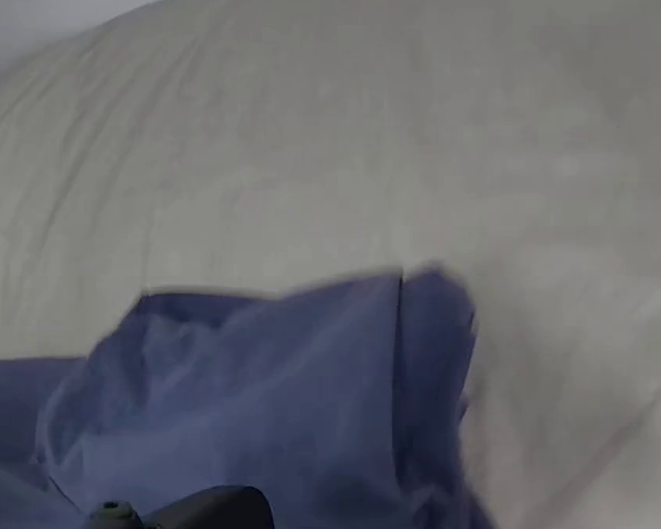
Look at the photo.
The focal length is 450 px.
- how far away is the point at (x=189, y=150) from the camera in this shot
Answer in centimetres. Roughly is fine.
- Depth: 39 cm.
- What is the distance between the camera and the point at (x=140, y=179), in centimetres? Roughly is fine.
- Depth: 39 cm.
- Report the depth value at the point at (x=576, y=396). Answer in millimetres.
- 180 mm, roughly.
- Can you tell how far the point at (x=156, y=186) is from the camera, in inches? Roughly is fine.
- The camera is 15 in from the point at (x=156, y=186).
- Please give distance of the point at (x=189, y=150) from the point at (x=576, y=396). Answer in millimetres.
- The distance is about 360 mm.
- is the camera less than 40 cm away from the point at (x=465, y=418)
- yes
